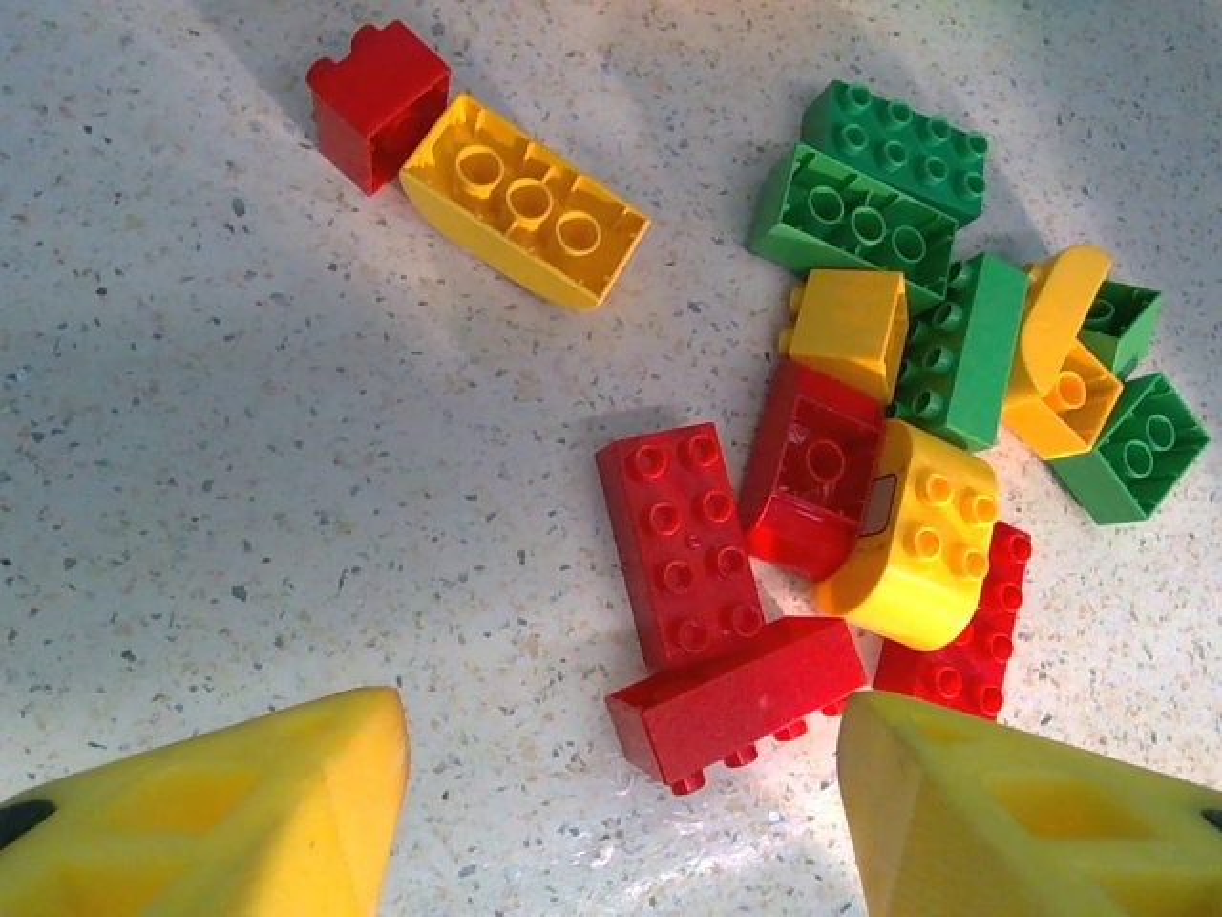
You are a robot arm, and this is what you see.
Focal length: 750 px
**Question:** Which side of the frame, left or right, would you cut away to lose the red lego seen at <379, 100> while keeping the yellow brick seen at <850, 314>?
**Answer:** Left

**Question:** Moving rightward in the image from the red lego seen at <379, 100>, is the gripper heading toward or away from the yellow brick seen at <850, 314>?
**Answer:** Toward

